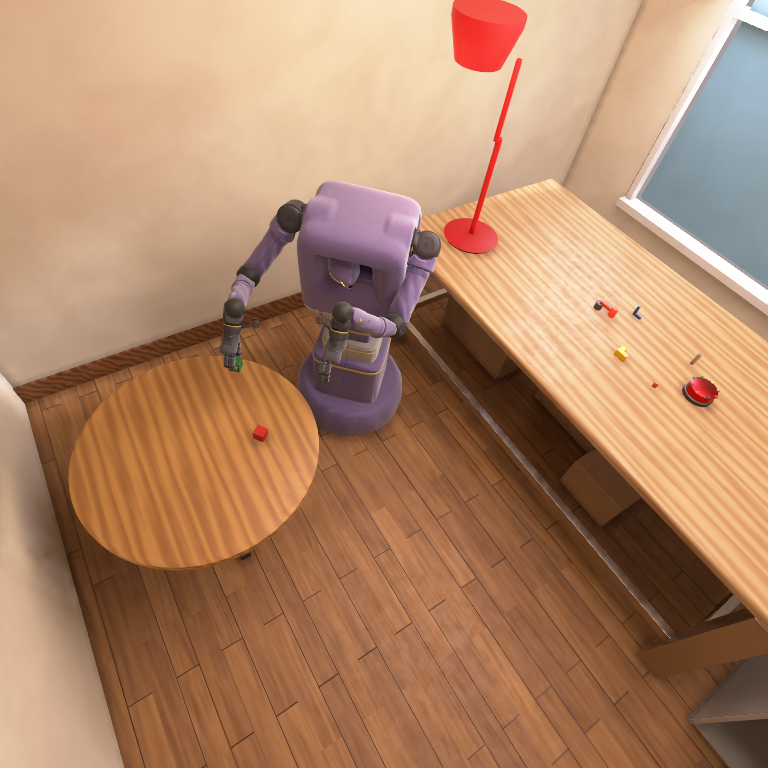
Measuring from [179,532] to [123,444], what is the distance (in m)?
0.42

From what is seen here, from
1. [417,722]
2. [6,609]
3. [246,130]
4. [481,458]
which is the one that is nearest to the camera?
[6,609]

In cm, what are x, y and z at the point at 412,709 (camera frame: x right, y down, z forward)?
(11.1, 127.2, 193.0)

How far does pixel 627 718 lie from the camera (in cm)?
199.1

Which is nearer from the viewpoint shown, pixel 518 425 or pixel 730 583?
pixel 730 583

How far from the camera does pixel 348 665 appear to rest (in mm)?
1995

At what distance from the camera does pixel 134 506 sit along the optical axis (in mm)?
1675

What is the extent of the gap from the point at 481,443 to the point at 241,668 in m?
1.54

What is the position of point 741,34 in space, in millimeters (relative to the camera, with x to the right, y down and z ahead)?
(1838, -1797, 2538)

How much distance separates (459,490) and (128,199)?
201.9 centimetres

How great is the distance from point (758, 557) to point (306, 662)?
1680 mm

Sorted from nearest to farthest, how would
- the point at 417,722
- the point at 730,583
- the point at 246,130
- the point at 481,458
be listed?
the point at 730,583, the point at 417,722, the point at 246,130, the point at 481,458

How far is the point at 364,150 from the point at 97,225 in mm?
1325

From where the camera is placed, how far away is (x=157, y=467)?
1767mm

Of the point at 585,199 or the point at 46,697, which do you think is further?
the point at 585,199

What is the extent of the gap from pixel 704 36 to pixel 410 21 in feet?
5.59

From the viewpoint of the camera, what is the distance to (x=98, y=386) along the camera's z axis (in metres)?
2.64

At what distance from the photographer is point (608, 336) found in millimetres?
2181

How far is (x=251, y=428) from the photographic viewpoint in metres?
1.90

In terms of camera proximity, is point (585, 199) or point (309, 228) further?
point (585, 199)

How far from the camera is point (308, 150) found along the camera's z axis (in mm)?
2388

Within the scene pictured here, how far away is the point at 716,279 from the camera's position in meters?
3.09

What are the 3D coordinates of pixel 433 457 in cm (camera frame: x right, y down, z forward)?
(26.2, 38.8, 260.8)
